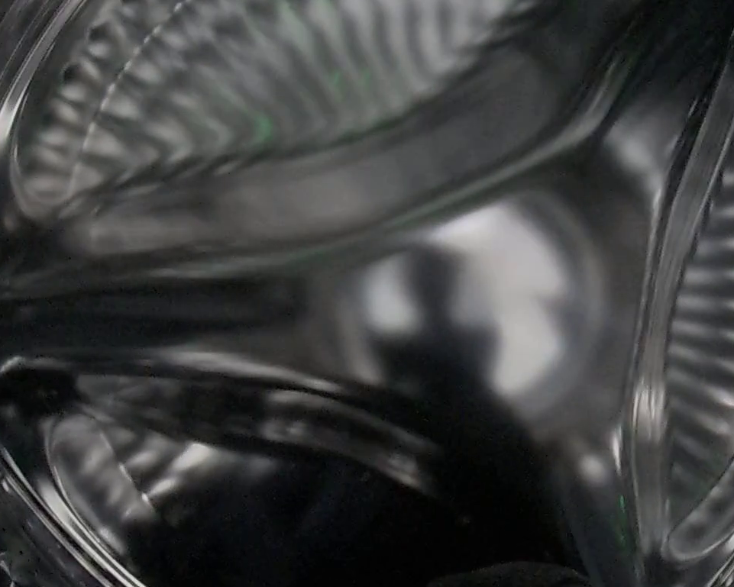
Which of the point at x=141, y=214 and the point at x=132, y=566 is at the greater distance from the camera? Tell me briefly.
The point at x=132, y=566 is the more distant one.
What's the z-distance of the point at x=499, y=95 from the camera? Tell me briefly.
Estimated at 11.6 cm.
At what distance from the camera does the point at x=682, y=137 appear? Tell me briefly.
Its depth is about 11.0 cm.
